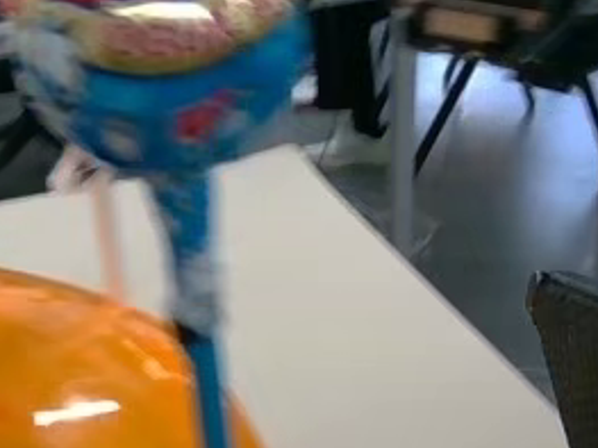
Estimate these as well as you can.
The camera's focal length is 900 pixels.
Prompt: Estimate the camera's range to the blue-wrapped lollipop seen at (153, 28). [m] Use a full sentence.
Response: The estimated depth of the blue-wrapped lollipop seen at (153, 28) from the camera is 0.12 m.

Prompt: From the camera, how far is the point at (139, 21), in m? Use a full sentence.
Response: The estimated depth of the point at (139, 21) from the camera is 0.12 m.

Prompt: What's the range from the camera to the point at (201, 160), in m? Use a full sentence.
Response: In this image, the depth of the point at (201, 160) is roughly 0.13 m.

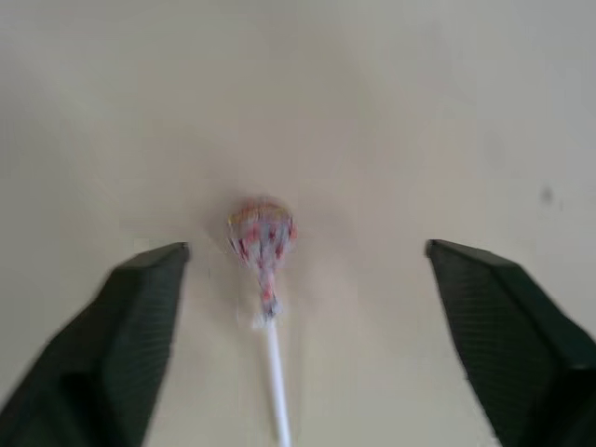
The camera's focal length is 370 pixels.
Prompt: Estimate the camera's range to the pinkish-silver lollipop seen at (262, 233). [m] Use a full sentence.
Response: The estimated depth of the pinkish-silver lollipop seen at (262, 233) from the camera is 0.13 m.

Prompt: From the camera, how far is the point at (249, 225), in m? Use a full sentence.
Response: The estimated depth of the point at (249, 225) from the camera is 0.13 m.

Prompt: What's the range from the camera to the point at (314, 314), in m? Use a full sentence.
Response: In this image, the depth of the point at (314, 314) is roughly 0.14 m.

